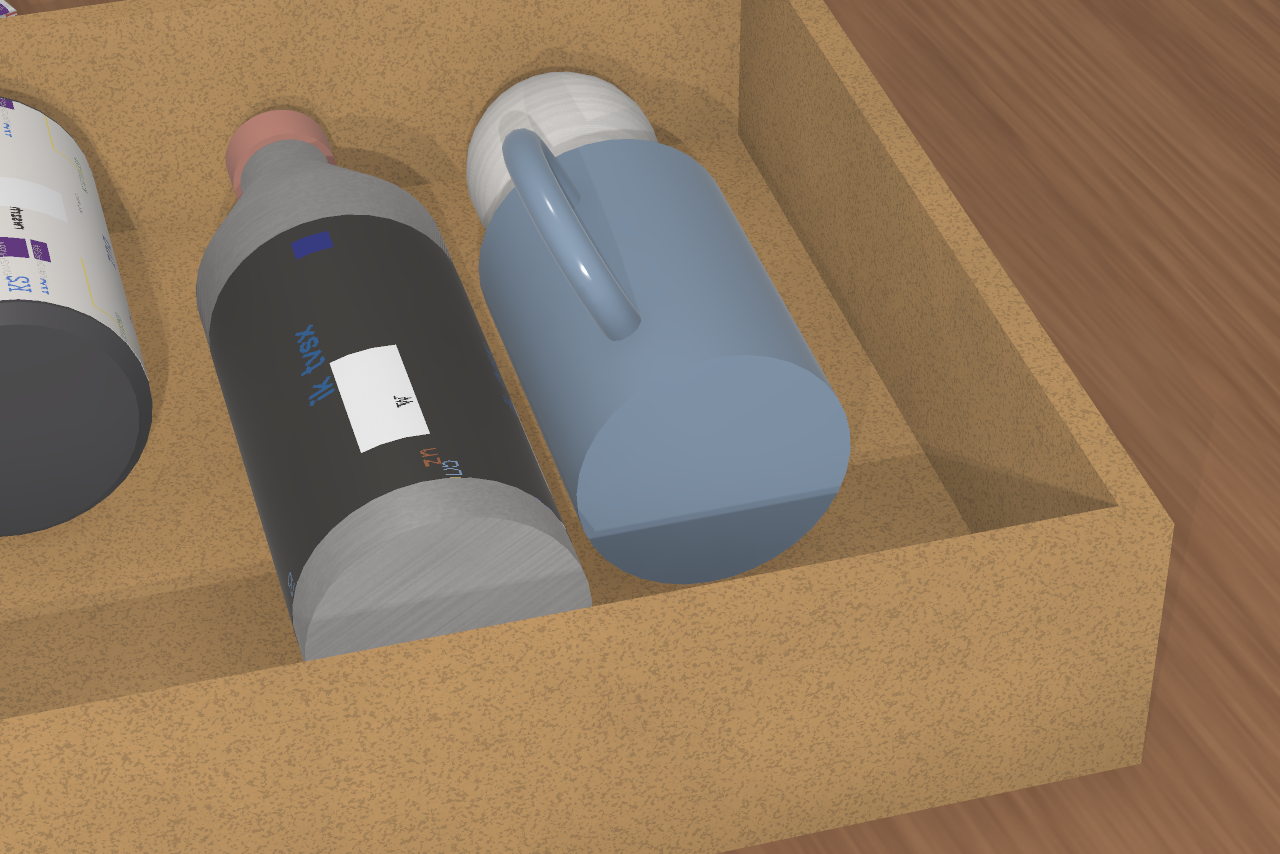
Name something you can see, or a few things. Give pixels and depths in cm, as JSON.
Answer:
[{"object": "mug", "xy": [659, 360], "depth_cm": 74.1}]

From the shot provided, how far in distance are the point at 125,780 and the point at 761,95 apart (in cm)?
35.5

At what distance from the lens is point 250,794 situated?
0.657 meters

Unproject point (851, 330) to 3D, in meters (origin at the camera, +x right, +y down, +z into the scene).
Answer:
(0.060, -0.027, 0.868)

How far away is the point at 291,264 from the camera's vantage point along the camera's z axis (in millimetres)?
778

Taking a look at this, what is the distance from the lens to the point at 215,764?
0.649 m

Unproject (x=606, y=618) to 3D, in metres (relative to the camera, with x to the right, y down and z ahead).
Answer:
(-0.007, 0.042, 0.662)

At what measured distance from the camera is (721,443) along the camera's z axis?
755mm

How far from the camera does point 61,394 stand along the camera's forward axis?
76.9 cm

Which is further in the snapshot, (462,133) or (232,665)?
(462,133)

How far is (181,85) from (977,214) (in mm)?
240

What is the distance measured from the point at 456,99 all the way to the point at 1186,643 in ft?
0.937

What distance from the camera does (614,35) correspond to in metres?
0.915

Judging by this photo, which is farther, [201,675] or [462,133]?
[462,133]

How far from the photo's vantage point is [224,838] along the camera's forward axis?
2.174ft

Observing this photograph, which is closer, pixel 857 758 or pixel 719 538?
pixel 857 758

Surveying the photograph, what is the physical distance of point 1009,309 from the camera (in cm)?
75.3

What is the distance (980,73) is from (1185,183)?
0.283 feet
